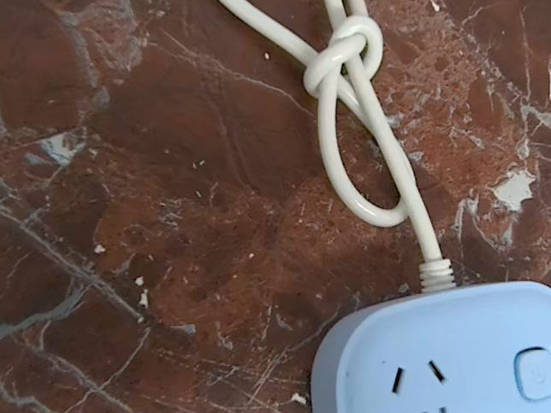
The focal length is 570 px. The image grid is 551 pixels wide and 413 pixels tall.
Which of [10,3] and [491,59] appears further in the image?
[491,59]

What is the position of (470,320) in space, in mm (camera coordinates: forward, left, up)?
(184, -65, -35)

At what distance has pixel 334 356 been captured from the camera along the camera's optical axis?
0.177m

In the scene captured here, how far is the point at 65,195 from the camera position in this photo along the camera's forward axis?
19.2cm

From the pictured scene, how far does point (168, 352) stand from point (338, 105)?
104 mm

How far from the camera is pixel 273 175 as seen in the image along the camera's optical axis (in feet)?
0.687

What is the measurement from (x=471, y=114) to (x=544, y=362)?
9.9 centimetres

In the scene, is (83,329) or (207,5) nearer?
(83,329)

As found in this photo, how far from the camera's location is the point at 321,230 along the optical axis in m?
0.210

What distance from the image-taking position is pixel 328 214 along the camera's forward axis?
212mm

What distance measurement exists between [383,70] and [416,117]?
0.86 inches

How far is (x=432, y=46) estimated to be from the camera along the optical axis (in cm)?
23.7

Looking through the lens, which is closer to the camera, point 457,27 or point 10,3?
point 10,3

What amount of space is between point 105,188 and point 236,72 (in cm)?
6.0

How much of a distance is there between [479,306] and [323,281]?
5.5cm

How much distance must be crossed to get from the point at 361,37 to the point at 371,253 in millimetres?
73

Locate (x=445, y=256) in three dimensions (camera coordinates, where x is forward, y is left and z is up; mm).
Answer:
(220, -67, -18)

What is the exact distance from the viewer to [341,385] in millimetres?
171

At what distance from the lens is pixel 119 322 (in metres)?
0.188

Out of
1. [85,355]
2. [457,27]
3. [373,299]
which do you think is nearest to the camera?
[85,355]

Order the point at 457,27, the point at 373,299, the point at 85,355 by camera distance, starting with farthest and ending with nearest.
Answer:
1. the point at 457,27
2. the point at 373,299
3. the point at 85,355

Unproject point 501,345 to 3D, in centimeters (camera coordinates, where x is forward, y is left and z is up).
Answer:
(18.5, -7.6, -4.4)

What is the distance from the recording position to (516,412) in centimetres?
18.1
